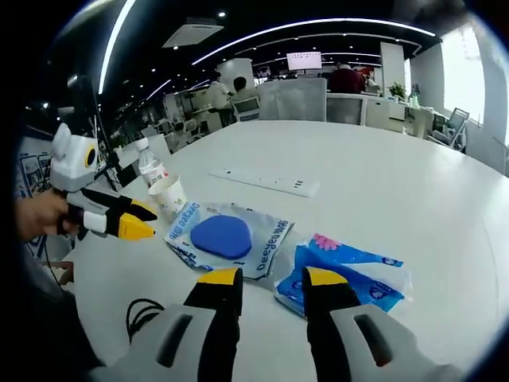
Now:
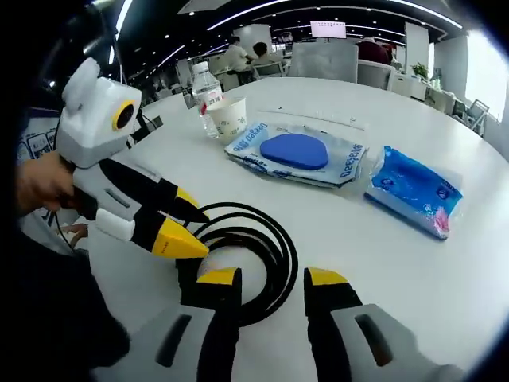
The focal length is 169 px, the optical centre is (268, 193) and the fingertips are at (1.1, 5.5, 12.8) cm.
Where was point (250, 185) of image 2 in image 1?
[181, 281]
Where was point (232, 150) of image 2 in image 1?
[169, 237]
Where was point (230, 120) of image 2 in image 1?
[167, 203]
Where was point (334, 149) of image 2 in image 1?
[259, 229]
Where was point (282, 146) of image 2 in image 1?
[209, 233]
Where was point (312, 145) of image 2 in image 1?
[236, 229]
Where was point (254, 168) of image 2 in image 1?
[185, 260]
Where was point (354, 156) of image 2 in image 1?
[272, 242]
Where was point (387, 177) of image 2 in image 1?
[300, 278]
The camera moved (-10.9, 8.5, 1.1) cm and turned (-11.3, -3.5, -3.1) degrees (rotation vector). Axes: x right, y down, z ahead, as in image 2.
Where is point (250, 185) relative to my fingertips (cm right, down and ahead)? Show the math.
Same point in image 1: (181, 281)
Lens distortion: too large to triangulate
Depth by eye ≈ 23.6 cm
Right of the camera = (x − centre x) × depth ÷ focal length = (250 − 268) × 23.6 ÷ 169 = -2.5 cm
Down from the camera = (y − centre y) × depth ÷ focal length = (185 − 193) × 23.6 ÷ 169 = -1.1 cm
Offset = (right, down, depth) − fingertips = (-2.5, -1.1, 23.6) − (1.1, 5.5, 12.8) = (-3.6, -6.6, 10.8) cm
Is that point where the fingertips would close? no
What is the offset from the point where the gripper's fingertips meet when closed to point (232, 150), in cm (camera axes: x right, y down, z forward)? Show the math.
Same point in image 1: (169, 237)
Lens distortion: too large to triangulate
Depth by eye ≈ 28.8 cm
Right of the camera ≈ -6.4 cm
Down from the camera ≈ -7.8 cm
Offset = (right, down, depth) − fingertips = (-6.4, -7.8, 28.8) − (1.1, 5.5, 12.8) = (-7.5, -13.3, 16.0) cm
Is that point where the fingertips would close? no
